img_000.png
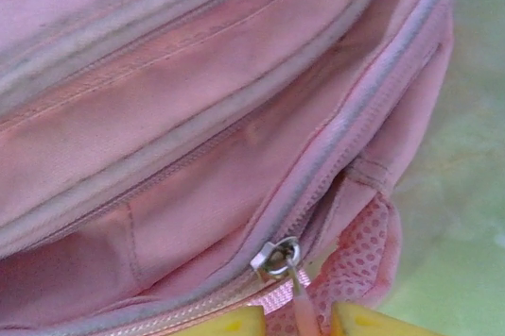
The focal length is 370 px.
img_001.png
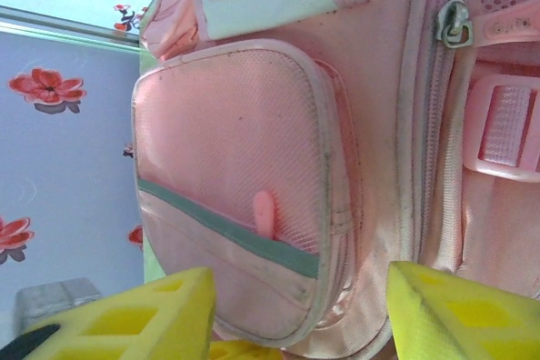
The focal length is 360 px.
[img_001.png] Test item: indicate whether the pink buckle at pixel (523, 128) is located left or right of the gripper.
right

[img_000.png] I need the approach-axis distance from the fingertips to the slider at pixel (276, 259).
18 mm

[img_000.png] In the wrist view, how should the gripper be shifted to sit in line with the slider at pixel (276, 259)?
6 mm left / 6 mm up

